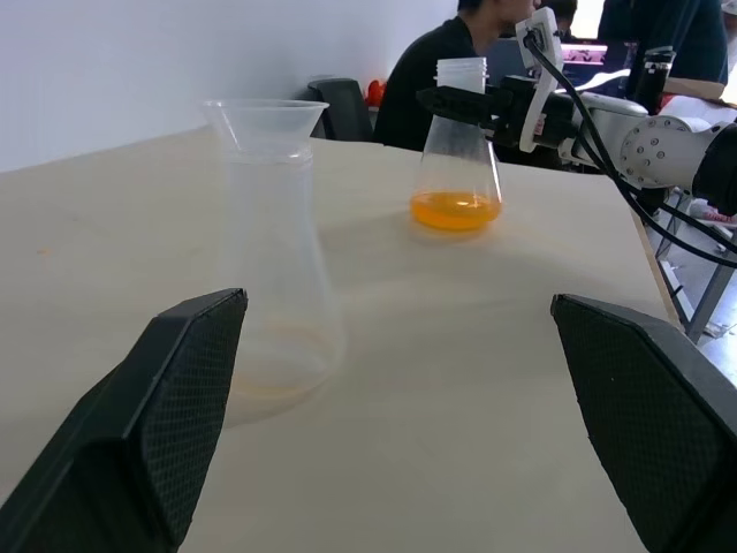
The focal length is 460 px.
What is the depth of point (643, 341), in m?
0.07
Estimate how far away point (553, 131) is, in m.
0.36
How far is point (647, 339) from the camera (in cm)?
7.2
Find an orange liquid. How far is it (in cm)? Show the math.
Pixel: (458, 212)
Endpoints: (411, 211), (500, 211)
Size in the image = 500 − 411 = 89 px
Real size ≈ 8.3 cm
Depth = focal length × real size / size in the image = 460 × 8.3 / 89 = 42.9 cm
